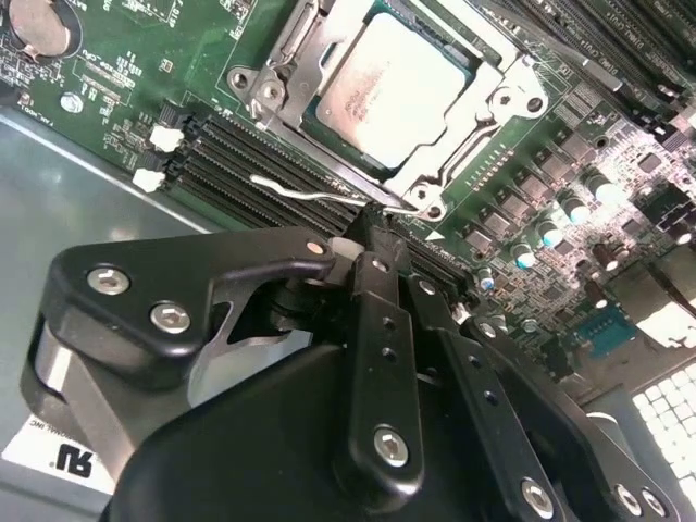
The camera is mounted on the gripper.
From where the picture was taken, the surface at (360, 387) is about 2.8 in away.
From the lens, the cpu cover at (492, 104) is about 6.1 in away.
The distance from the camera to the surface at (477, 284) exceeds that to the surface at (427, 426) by 4.8 in.
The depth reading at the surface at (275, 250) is 4.0 in.
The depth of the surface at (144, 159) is 6.4 in.
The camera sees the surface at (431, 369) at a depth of 3.8 in.
